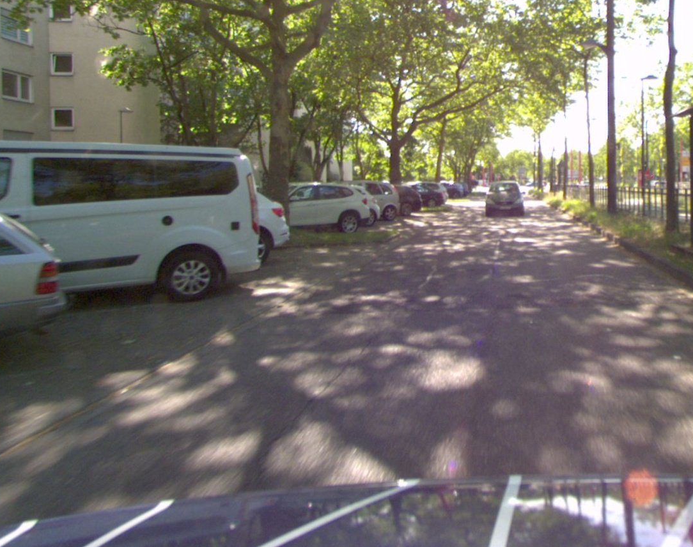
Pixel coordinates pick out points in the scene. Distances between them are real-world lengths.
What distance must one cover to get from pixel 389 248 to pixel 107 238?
7953mm

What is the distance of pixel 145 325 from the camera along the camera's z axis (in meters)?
8.11

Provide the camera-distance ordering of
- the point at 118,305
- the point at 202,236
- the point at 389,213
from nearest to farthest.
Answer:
1. the point at 202,236
2. the point at 118,305
3. the point at 389,213

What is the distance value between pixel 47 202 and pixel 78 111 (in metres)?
28.4

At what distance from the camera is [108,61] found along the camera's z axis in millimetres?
32930

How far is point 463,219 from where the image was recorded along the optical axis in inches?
970

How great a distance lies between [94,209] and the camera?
8.00m

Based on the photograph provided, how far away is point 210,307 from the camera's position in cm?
891

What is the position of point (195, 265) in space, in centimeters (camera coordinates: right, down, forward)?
(-194, -17, 931)

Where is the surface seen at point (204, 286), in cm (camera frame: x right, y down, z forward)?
(-169, 12, 863)

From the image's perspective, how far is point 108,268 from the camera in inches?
322

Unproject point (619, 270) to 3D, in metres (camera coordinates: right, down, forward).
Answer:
(4.85, 0.04, 9.61)

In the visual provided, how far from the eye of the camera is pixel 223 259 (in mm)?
8722

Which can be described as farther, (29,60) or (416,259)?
(29,60)

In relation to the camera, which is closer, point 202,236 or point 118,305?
point 202,236

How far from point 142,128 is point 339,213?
1981 centimetres

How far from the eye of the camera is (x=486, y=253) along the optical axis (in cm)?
1317

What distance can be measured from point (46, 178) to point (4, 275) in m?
2.38

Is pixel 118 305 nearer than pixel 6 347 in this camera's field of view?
No

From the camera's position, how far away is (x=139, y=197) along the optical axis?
27.1 feet

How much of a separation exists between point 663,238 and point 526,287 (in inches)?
171

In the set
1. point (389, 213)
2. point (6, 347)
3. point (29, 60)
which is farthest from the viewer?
point (29, 60)

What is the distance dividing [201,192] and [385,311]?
10.7ft
